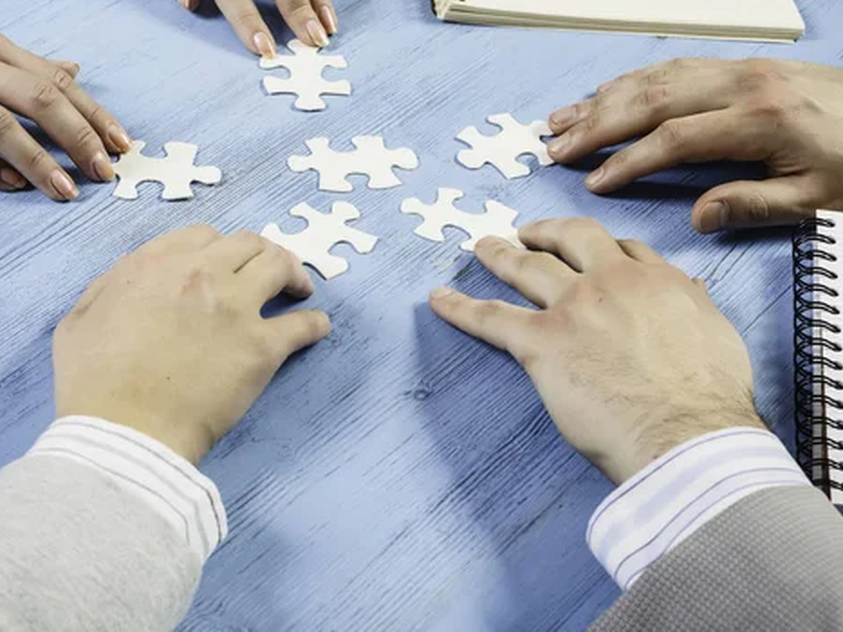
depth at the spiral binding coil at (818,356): 0.772 metres
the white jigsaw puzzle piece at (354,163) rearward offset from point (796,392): 0.117 metres
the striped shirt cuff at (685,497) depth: 0.693 metres
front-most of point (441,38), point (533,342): point (533,342)
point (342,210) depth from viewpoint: 0.857 metres
